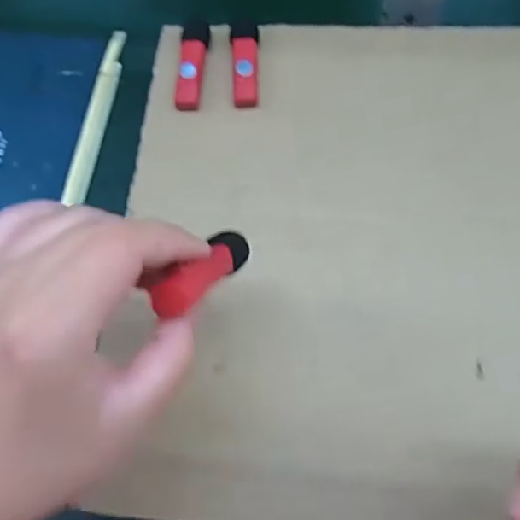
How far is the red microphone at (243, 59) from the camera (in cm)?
37.0
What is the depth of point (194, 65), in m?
0.37
